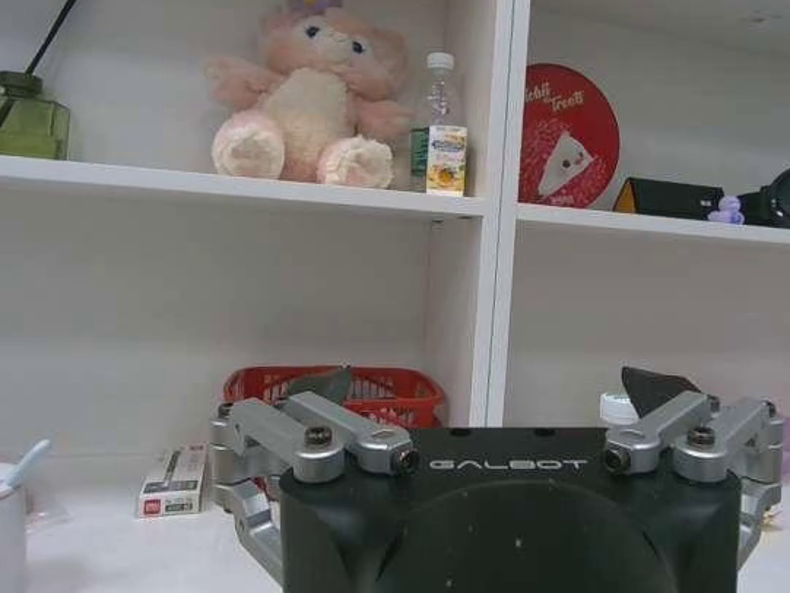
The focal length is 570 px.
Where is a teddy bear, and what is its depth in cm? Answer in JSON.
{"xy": [316, 119], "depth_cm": 62.9}
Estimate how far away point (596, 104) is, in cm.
78.5
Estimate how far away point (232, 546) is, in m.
0.501
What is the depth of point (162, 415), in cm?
69.9
